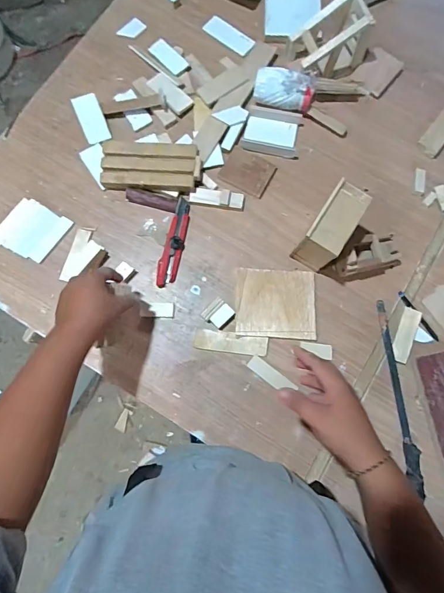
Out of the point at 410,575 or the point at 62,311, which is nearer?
the point at 410,575

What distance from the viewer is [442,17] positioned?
2.538ft

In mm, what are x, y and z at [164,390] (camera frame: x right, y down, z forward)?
(-94, 152, 621)

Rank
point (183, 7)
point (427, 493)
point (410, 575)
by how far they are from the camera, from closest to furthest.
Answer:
point (410, 575) → point (427, 493) → point (183, 7)

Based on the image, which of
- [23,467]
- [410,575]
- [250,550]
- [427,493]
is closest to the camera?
[250,550]

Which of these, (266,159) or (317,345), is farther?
(266,159)

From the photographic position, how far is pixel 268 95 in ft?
2.270

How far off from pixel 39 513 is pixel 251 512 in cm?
122.7

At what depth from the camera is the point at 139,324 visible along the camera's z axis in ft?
2.098

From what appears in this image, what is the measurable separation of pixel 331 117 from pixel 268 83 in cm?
13.4

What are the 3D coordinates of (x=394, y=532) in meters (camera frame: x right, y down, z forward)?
(0.165, 0.225, 0.363)

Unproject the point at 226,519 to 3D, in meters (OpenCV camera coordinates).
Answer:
(0.004, 0.174, 0.299)

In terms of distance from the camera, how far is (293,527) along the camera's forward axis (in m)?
0.307

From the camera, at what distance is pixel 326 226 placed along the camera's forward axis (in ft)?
1.801

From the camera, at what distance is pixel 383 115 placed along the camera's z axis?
2.373 feet

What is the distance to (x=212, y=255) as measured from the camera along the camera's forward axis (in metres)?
0.668

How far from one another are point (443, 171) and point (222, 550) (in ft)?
2.403

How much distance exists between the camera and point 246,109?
0.706 metres

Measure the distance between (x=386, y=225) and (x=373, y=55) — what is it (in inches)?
13.74

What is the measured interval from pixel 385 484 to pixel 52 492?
1.240m

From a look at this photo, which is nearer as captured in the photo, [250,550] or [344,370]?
[250,550]

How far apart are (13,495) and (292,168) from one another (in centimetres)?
63.3

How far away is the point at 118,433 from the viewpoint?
4.361ft
